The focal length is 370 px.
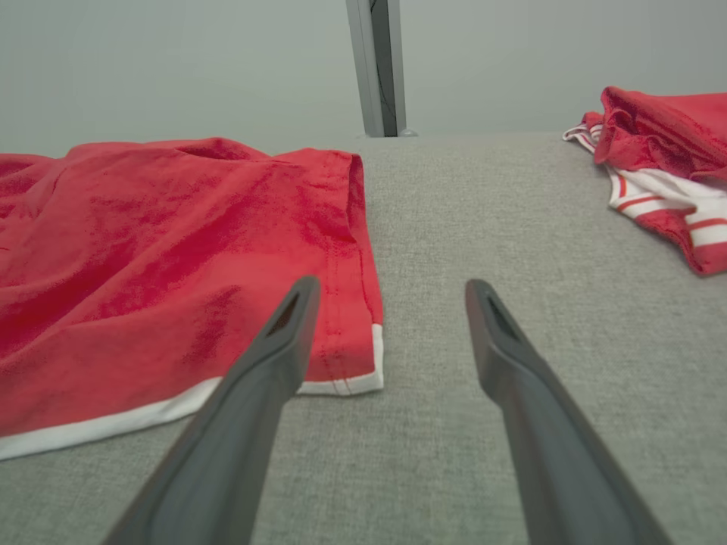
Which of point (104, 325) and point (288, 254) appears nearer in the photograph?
point (104, 325)

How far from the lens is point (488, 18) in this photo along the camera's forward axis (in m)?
0.571

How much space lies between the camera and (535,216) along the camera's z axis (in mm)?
213

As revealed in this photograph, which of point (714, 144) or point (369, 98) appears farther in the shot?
point (369, 98)

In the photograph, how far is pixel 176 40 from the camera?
0.666m

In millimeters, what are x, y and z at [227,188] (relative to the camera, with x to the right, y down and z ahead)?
(-69, -43, 198)

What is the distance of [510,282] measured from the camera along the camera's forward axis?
0.172m

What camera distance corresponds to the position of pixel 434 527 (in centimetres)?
10.5

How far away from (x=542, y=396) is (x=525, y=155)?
0.890ft

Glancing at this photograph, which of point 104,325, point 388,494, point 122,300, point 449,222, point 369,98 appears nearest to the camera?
point 388,494

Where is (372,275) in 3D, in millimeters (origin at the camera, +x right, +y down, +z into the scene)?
(4, 2, 177)

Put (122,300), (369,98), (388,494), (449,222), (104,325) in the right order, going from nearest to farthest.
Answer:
(388,494)
(104,325)
(122,300)
(449,222)
(369,98)

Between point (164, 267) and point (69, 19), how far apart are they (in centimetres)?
77.1

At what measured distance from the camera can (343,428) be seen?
0.131 meters

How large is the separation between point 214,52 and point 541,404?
778mm

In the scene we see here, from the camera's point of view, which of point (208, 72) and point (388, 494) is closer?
point (388, 494)

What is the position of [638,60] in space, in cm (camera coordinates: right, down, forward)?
(43.6, -33.9, 55.9)

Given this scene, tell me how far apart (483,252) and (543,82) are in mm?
570

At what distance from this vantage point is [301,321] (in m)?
0.087

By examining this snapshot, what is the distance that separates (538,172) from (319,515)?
0.254 meters

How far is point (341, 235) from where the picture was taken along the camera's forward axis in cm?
19.4

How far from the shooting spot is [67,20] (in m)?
0.676

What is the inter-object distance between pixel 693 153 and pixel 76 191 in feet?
1.115
